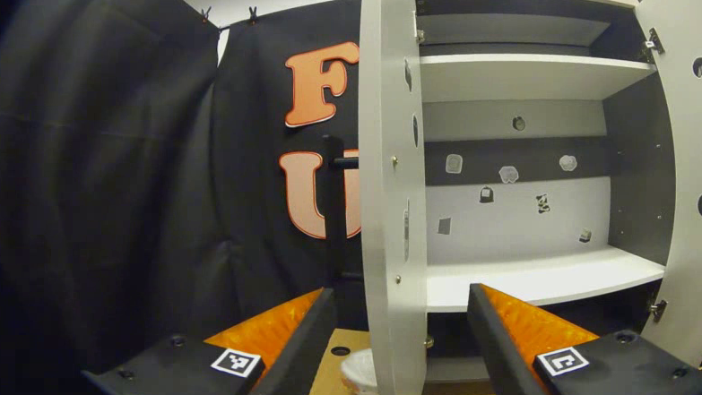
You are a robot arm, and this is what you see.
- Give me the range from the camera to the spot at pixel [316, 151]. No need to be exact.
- The depth is 0.95 m.
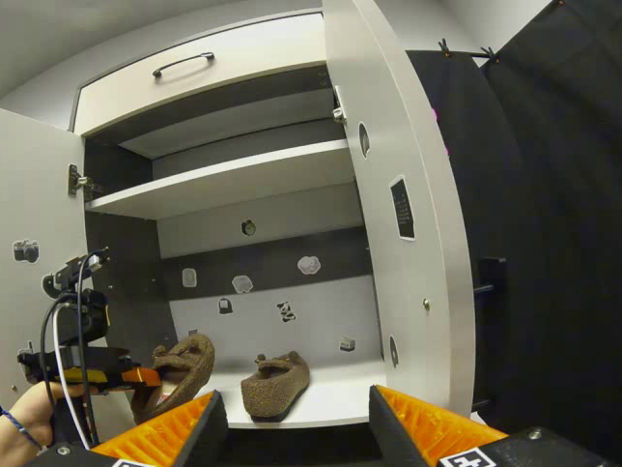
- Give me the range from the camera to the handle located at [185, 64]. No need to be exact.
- The depth is 0.51 m.
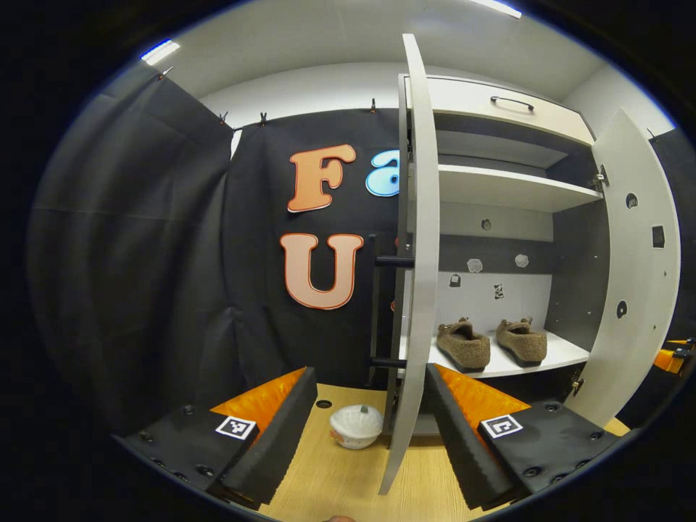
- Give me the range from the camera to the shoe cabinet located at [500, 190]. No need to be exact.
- The depth is 0.46 m.
